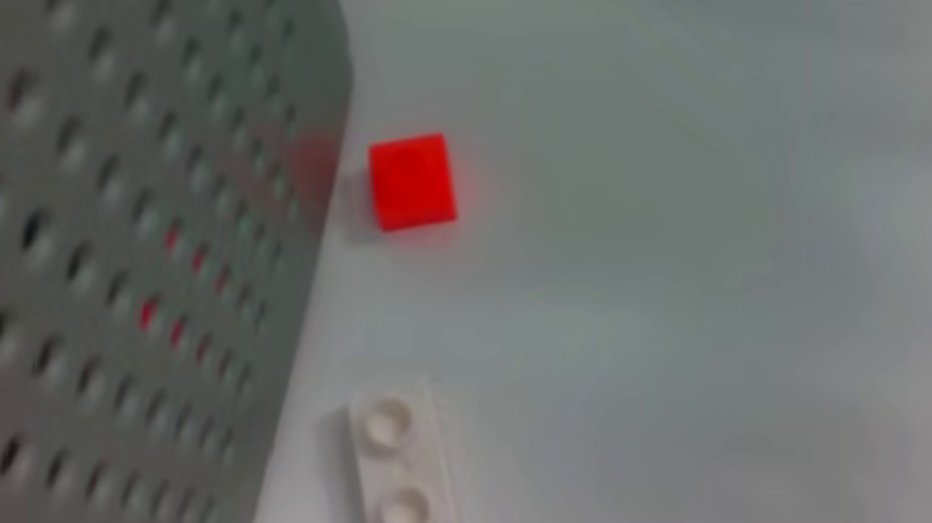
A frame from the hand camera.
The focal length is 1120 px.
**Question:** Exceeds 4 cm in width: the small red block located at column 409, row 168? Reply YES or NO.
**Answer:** NO

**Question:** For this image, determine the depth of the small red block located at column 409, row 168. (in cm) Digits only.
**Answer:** 22.3

